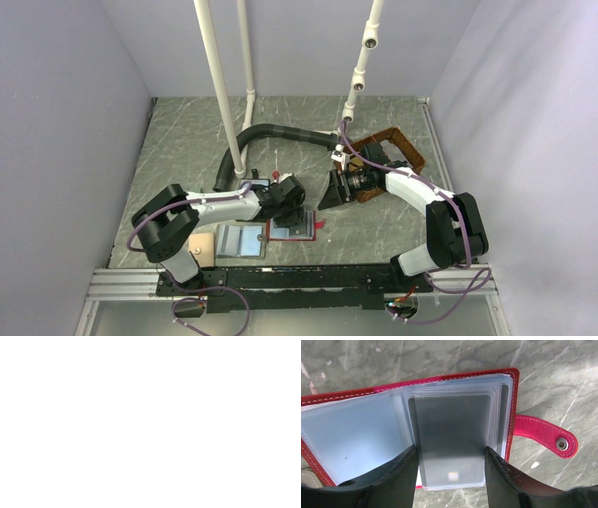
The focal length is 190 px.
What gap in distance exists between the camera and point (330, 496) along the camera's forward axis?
4.6 cm

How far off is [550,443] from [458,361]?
0.09 m

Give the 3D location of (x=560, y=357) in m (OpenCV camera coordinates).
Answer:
(0.086, -0.051, 0.137)

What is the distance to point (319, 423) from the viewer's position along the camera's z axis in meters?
0.13

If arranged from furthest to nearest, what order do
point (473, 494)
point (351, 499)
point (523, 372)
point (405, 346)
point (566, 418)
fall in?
point (473, 494) > point (566, 418) > point (523, 372) > point (405, 346) > point (351, 499)

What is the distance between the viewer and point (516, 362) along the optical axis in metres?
0.13

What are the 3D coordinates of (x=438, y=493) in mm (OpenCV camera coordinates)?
(-11, 72, 191)

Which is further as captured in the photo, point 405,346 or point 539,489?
point 405,346

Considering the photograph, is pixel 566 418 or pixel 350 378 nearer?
pixel 350 378

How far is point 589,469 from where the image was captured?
0.23m

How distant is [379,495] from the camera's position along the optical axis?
2.87 inches

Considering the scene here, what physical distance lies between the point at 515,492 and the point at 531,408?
110mm

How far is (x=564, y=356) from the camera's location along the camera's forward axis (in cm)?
13.7

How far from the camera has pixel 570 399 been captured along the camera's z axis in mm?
160

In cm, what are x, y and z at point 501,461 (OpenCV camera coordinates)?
(3.0, 2.2, 10.6)

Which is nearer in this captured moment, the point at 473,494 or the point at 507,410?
the point at 507,410

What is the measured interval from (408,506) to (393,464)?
0.03 m

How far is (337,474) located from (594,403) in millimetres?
235

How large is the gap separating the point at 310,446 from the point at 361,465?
0.117 feet

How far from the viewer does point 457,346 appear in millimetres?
120

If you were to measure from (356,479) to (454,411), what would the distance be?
0.07 m

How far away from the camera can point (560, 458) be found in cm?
20.1

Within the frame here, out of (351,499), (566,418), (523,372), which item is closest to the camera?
(351,499)
